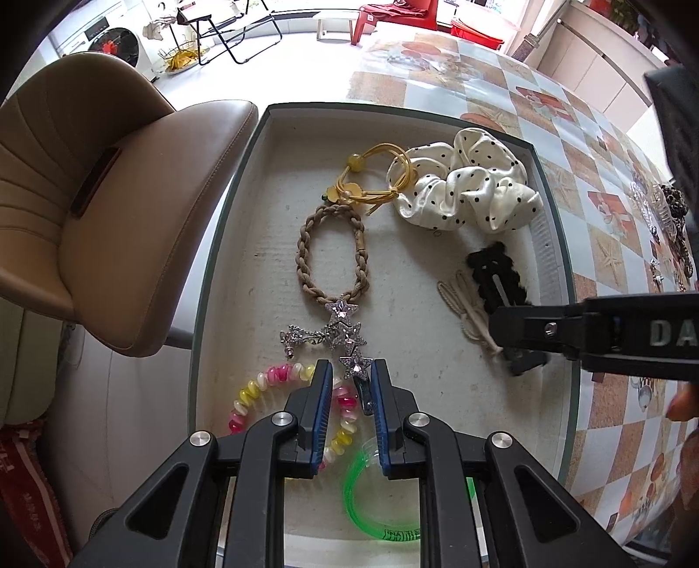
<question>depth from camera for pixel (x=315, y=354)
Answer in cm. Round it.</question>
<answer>14 centimeters</answer>
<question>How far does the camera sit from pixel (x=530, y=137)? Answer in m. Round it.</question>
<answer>0.21 meters</answer>
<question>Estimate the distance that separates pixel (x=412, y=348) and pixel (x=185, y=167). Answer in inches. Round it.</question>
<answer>16 inches</answer>
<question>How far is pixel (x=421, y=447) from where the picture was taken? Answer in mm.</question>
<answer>71 millimeters</answer>
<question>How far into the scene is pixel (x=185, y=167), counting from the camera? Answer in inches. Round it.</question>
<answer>13 inches</answer>
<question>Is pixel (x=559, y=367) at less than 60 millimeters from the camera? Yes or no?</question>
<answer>no</answer>
